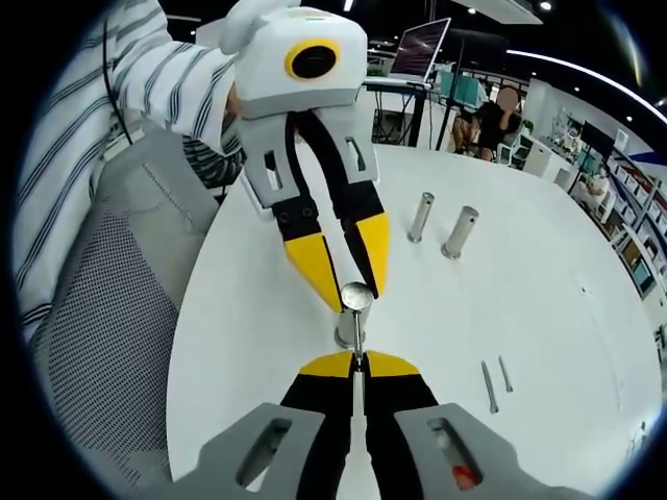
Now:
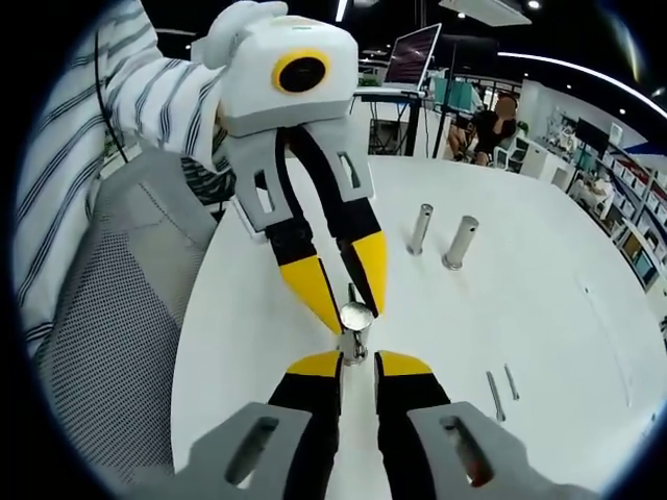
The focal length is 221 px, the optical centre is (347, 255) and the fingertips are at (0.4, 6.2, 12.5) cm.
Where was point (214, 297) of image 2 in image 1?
[213, 278]
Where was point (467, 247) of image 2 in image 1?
[466, 237]
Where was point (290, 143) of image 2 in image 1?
[299, 127]
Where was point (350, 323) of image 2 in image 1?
[350, 302]
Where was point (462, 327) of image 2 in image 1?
[458, 315]
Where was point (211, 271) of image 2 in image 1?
[211, 253]
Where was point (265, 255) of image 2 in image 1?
[266, 238]
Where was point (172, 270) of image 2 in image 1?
[171, 253]
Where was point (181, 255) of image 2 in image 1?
[181, 237]
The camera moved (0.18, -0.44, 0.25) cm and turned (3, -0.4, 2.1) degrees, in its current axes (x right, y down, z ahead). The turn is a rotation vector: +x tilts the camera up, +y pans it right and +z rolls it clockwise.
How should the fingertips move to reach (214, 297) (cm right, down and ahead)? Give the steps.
Match in image 1: (213, 278)
Lens distortion: too large to triangulate
Depth ≈ 19.9 cm
Right of the camera ≈ -14.1 cm
Down from the camera ≈ 4.5 cm
Offset = (right, down, depth) - fingertips = (-14.1, 4.5, 19.9) - (0.4, 6.2, 12.5) = (-14.5, -1.7, 7.4) cm
Between the fingers? no
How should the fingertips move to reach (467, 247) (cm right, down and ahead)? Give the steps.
Match in image 1: (466, 237)
Lens distortion: too large to triangulate
Depth ≈ 21.7 cm
Right of the camera ≈ 13.0 cm
Down from the camera ≈ -0.8 cm
Offset = (right, down, depth) - fingertips = (13.0, -0.8, 21.7) - (0.4, 6.2, 12.5) = (12.6, -7.0, 9.2) cm
Between the fingers? no
